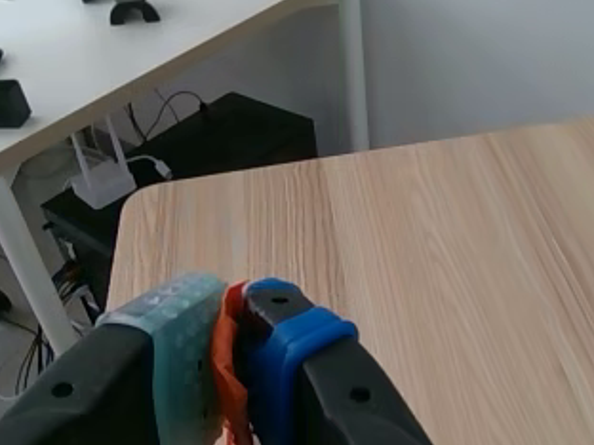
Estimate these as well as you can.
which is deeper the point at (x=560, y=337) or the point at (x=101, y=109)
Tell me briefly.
The point at (x=101, y=109) is further.
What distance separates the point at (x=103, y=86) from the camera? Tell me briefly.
The camera is 97.7 cm from the point at (x=103, y=86).
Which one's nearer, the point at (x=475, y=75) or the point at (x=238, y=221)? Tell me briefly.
That's the point at (x=238, y=221).
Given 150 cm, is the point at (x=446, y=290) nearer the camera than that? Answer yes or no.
yes
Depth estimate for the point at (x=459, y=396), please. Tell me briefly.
51.4 cm, roughly.
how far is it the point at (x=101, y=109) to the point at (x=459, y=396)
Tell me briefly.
Best guess: 63.4 cm.
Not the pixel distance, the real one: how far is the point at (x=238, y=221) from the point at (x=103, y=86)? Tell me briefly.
Estimated: 37.3 cm.
